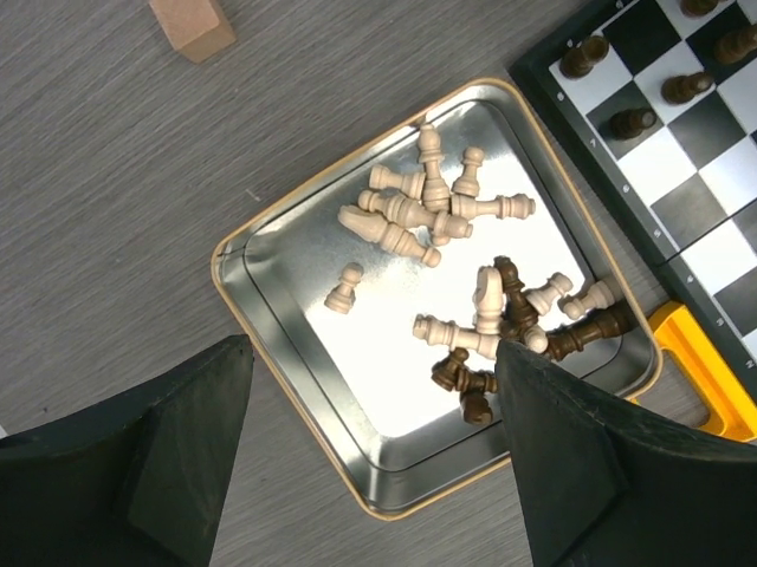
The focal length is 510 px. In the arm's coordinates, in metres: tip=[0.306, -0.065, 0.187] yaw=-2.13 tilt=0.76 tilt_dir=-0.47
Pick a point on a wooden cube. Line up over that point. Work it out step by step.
Wooden cube: pixel (208, 24)
Spot straight below the gripper: (398, 282)
Error right in the picture ~ -0.101 m
Error up in the picture ~ 0.144 m
Picture right, in the arm's axes = (cos(yaw), sin(yaw)) = (cos(-2.13), sin(-2.13)) = (-0.531, -0.848)
Picture up, in the arm's axes = (-sin(yaw), cos(yaw)) = (0.848, -0.531)
Move = error right * picture right + error up * picture up = -0.101 * (-0.531, -0.848) + 0.144 * (0.848, -0.531) = (0.176, 0.009) m
Target = tip + move = (0.306, -0.065) + (0.176, 0.009) = (0.482, -0.056) m
Length of the move = sqrt(0.176**2 + 0.009**2) = 0.176 m
Lined up to begin with (within 0.02 m)? 0.176 >= 0.02, so no
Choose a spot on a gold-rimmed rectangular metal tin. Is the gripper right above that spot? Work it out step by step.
Gold-rimmed rectangular metal tin: pixel (348, 360)
Spot straight below the gripper: (398, 282)
Error right in the picture ~ -0.032 m
Error up in the picture ~ -0.051 m
Picture right, in the arm's axes = (cos(yaw), sin(yaw)) = (cos(-2.13), sin(-2.13)) = (-0.531, -0.848)
Picture up, in the arm's axes = (-sin(yaw), cos(yaw)) = (0.848, -0.531)
Move = error right * picture right + error up * picture up = -0.032 * (-0.531, -0.848) + (-0.051) * (0.848, -0.531) = (-0.026, 0.054) m
Target = tip + move = (0.306, -0.065) + (-0.026, 0.054) = (0.280, -0.011) m
Length of the move = sqrt((-0.026)**2 + 0.054**2) = 0.060 m
Lined up (within 0.02 m)? 0.060 >= 0.02, so no
